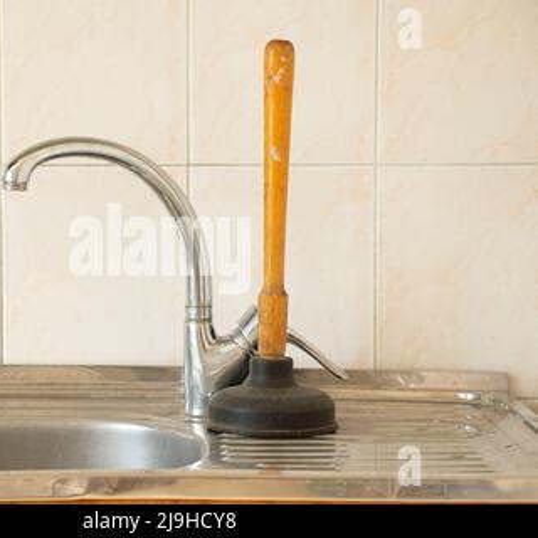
From where this photo was taken, how far away is the wooden plunger handle near (276, 195) in m? -> Approx. 1.60 metres
From this vantage point, how far off is the chrome faucet in m? -> Approx. 1.67 metres
How long would a straight line from the wooden plunger handle near (276, 195) to the chrome faucet near (200, 333) be in m? -> Approx. 0.17 metres
